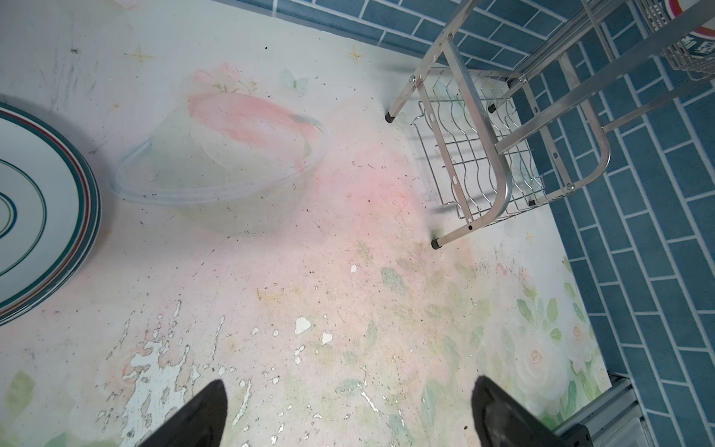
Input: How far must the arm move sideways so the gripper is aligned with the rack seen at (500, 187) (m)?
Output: right 0.177 m
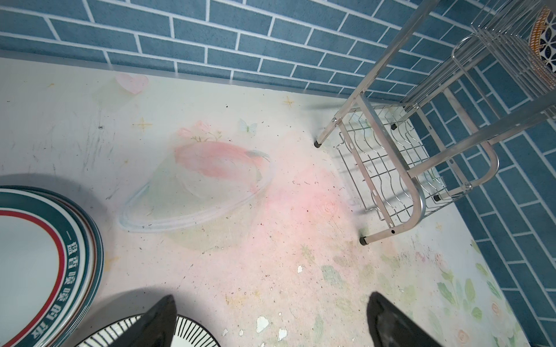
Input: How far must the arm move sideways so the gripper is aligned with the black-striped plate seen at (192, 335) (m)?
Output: left 0.098 m
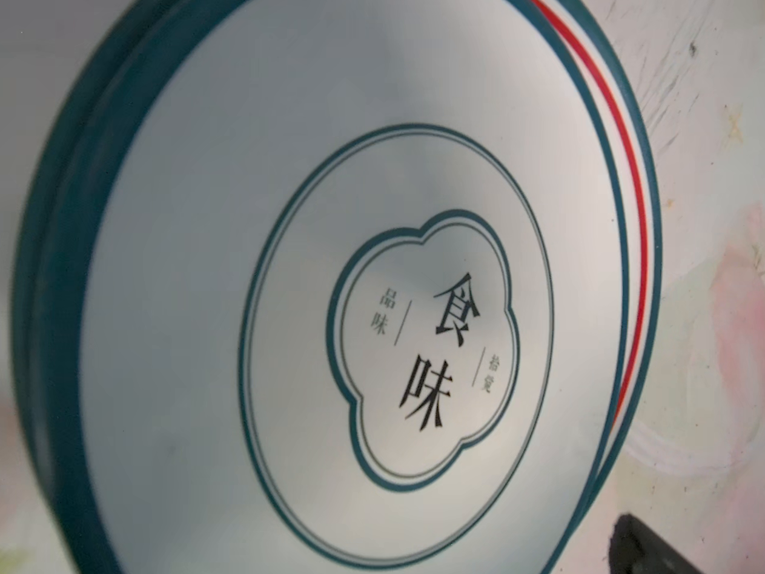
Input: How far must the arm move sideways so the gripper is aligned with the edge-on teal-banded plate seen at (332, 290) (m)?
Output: left 0.023 m
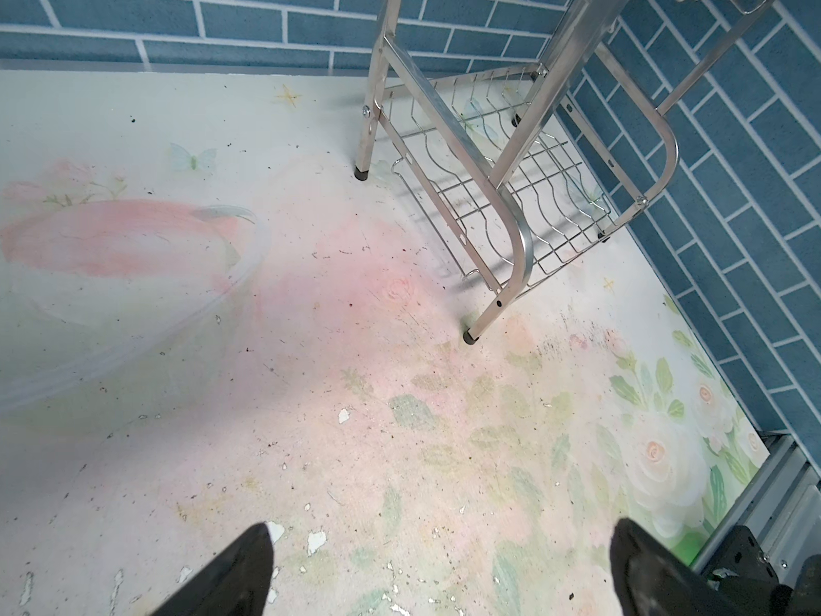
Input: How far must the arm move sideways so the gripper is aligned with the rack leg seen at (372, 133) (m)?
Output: left 0.073 m
